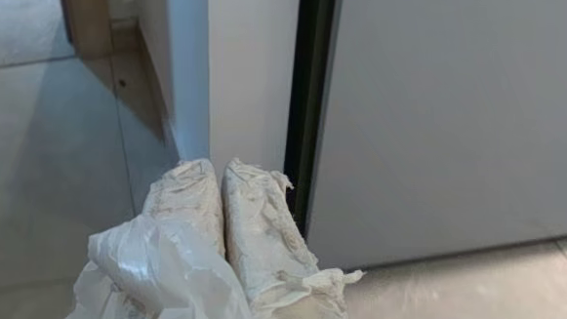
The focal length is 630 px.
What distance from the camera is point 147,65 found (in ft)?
4.24

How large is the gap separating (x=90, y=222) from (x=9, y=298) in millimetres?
184

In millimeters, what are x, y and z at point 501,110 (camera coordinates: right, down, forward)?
(245, -54, 797)

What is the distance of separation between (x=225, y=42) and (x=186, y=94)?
21.2 centimetres

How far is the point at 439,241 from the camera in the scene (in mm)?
936

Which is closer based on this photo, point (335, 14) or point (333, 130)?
point (335, 14)

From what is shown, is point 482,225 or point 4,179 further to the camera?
point 4,179

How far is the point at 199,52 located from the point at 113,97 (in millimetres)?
573

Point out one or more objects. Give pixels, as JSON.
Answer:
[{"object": "trash bag", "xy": [180, 299]}]

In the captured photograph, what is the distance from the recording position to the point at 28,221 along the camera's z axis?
974 millimetres

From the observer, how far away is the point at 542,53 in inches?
29.86

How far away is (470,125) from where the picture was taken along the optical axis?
2.621ft

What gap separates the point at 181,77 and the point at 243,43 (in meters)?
0.25

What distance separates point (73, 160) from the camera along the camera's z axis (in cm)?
109.4

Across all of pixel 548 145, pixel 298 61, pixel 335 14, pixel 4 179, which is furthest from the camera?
pixel 4 179

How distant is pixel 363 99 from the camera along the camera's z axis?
0.72 m

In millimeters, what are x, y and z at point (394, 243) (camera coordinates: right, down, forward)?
(148, 118, 911)

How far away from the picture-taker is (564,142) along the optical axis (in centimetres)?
87.3
